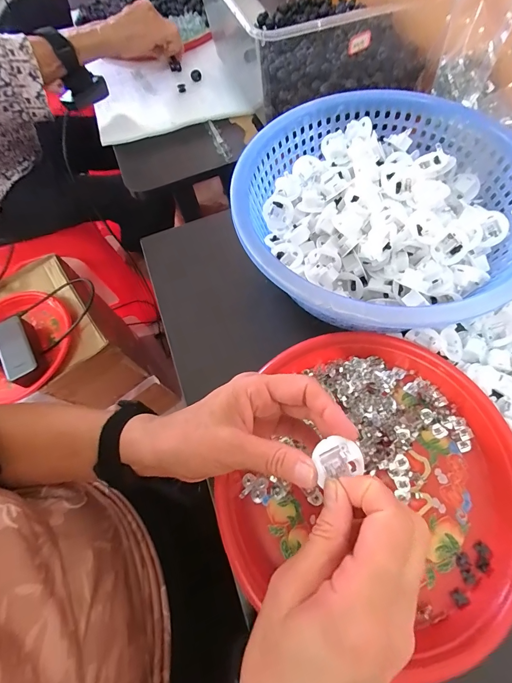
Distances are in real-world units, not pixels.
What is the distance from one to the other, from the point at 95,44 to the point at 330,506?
65.9 centimetres

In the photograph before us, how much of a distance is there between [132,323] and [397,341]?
3.350 ft

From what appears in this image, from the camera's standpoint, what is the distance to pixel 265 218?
1.192 ft

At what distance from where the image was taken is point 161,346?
1.208 metres

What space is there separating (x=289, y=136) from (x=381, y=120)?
110 millimetres

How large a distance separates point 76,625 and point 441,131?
1.814 ft

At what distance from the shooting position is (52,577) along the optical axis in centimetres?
27.0

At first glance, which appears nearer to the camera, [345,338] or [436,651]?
[436,651]

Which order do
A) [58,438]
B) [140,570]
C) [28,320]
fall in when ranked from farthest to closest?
[28,320], [140,570], [58,438]

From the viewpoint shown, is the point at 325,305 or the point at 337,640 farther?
the point at 325,305

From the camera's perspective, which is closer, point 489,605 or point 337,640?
point 337,640

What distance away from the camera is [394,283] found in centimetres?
30.3

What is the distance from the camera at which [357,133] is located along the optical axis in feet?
1.150

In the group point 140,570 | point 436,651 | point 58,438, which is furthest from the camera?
point 140,570

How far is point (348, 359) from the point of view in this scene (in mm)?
334

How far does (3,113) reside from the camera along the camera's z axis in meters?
0.455

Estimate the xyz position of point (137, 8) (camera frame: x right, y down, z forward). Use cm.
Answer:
(-18.0, -50.9, 48.5)

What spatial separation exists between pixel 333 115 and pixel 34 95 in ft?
1.360

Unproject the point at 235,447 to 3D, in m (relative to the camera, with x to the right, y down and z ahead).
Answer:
(-0.012, 0.064, 0.215)

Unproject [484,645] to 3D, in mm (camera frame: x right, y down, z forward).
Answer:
(150, 196, 227)

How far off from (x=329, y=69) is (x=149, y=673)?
702 millimetres

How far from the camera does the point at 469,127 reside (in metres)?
0.325

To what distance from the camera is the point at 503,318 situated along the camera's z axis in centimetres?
32.4
